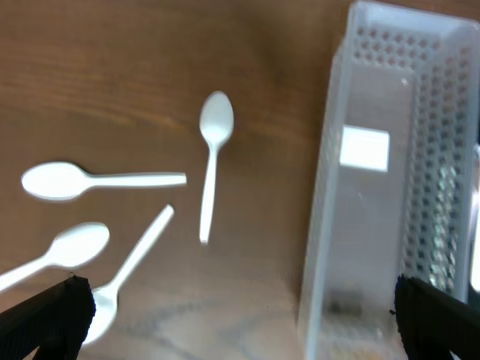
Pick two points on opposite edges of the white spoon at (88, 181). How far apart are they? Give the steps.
Real span ≈ 17.8 cm
Endpoints: (21, 181), (185, 181)
Span in the image = 185 - 21 = 164 px
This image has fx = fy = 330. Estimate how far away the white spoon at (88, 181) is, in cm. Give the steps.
Depth = focal length * real span / span in the image = 330 * 17.8 / 164 = 35.8 cm
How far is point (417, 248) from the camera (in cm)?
33.3
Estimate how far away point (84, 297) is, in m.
0.093
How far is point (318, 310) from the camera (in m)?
0.268
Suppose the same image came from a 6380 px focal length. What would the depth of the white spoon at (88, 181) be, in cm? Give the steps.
Depth = focal length * real span / span in the image = 6380 * 17.8 / 164 = 692.5 cm
